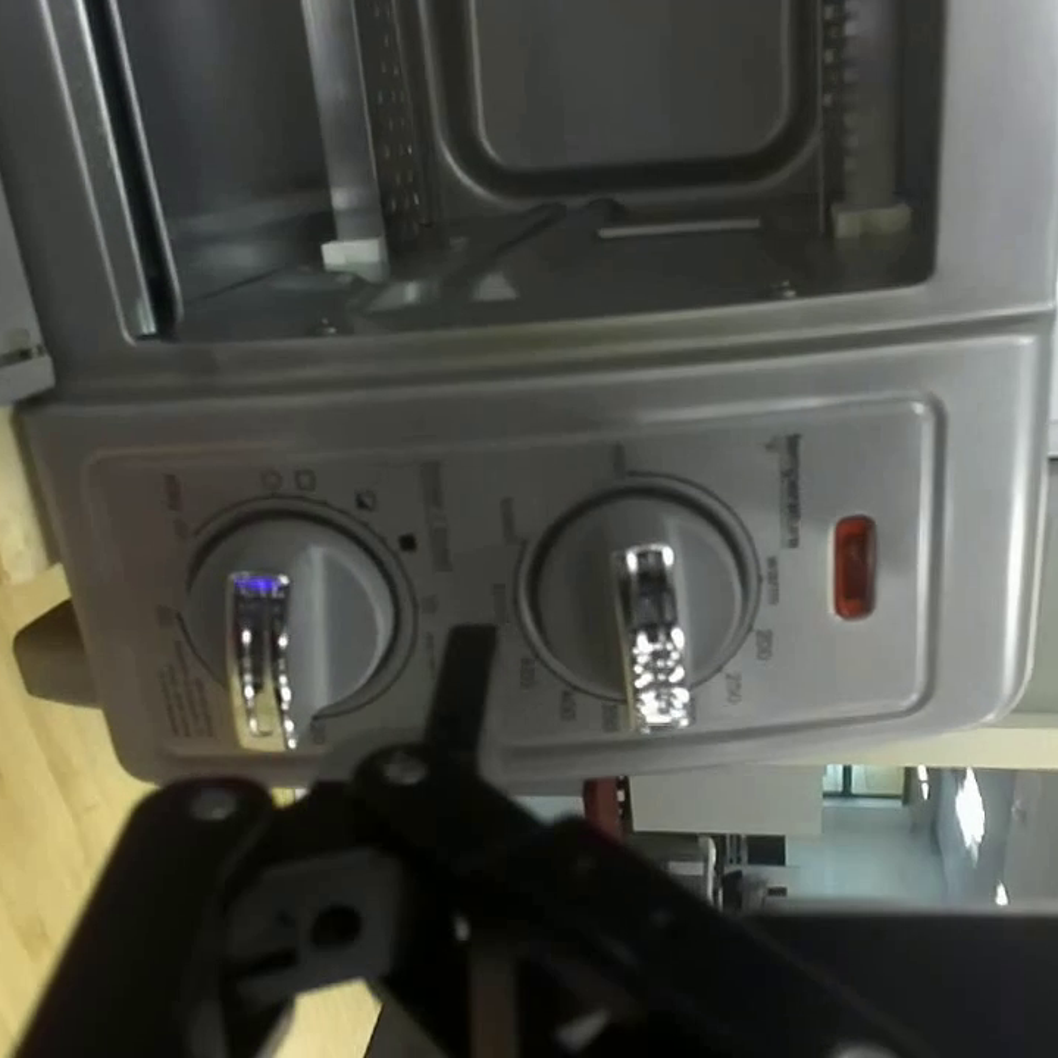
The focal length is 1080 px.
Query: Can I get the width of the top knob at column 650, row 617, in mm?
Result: 38 millimetres
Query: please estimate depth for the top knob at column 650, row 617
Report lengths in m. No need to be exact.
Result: 0.17 metres
